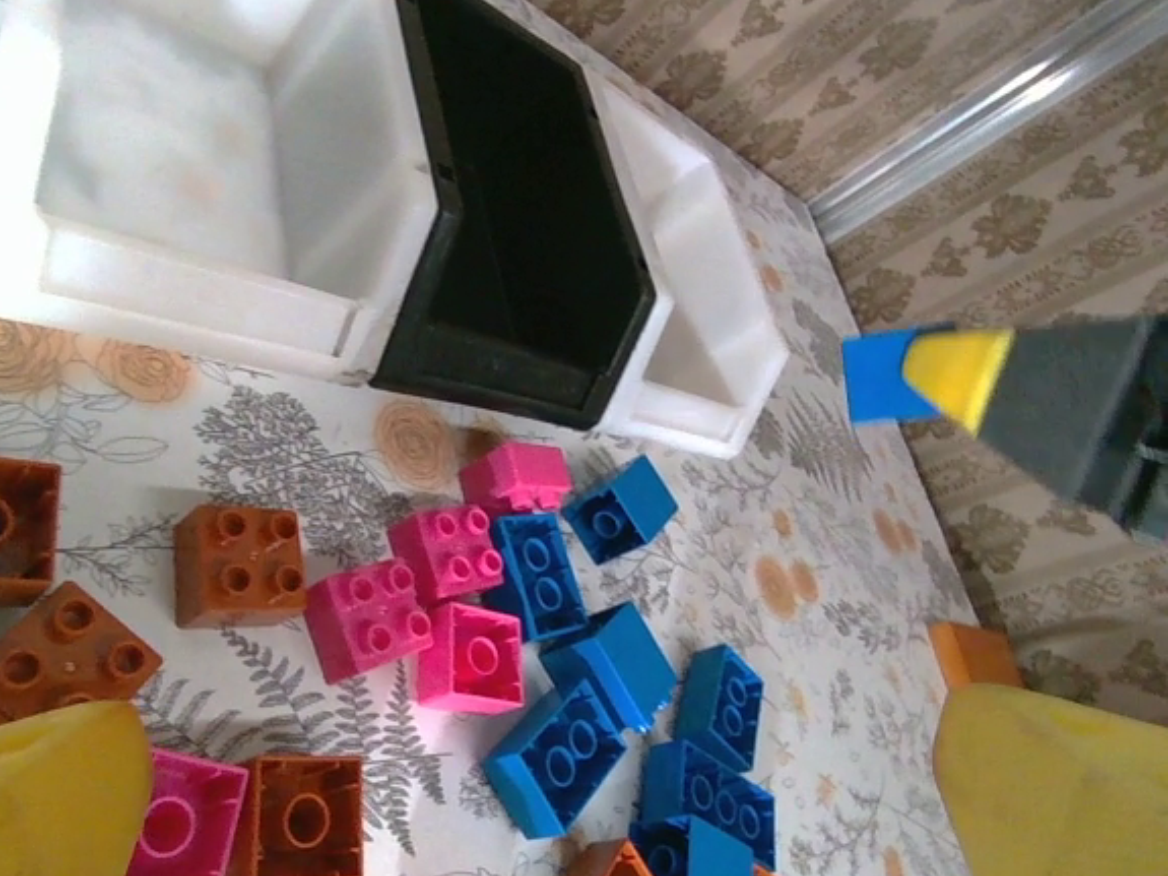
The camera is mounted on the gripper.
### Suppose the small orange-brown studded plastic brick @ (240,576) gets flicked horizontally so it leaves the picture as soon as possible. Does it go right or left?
left

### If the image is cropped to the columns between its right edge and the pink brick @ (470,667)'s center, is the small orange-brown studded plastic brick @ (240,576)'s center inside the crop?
no

